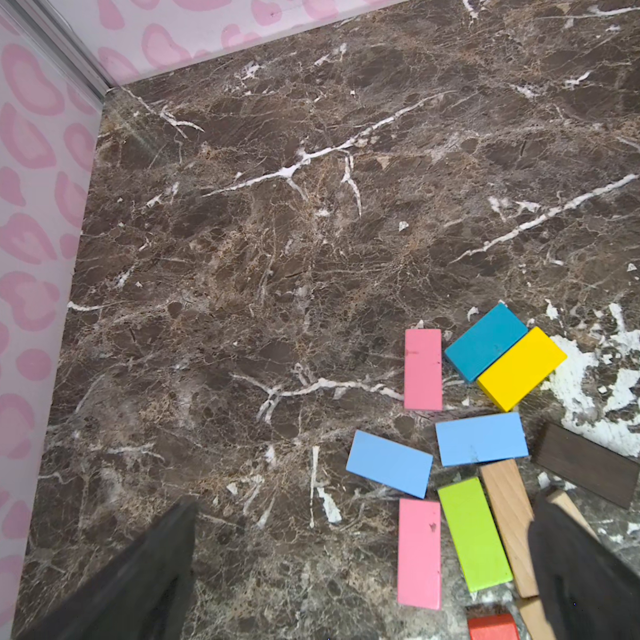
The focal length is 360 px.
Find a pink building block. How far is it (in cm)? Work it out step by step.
Pixel: (421, 338)
Endpoints: (423, 329), (423, 409)
Apparent size = 409 - 329 = 80 px
Actual size ≈ 5.9 cm
Depth = focal length × actual size / apparent size = 360 × 5.9 / 80 = 26.6 cm
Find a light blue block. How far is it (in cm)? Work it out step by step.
Pixel: (485, 438)
Endpoints: (438, 445), (523, 433)
Apparent size = √((523 - 438)² + (445 - 433)²) = 86 px
Actual size ≈ 6.0 cm
Depth = focal length × actual size / apparent size = 360 × 6.0 / 86 = 25.1 cm
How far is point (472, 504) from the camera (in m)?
0.246
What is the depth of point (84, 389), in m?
0.353
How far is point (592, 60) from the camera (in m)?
0.355
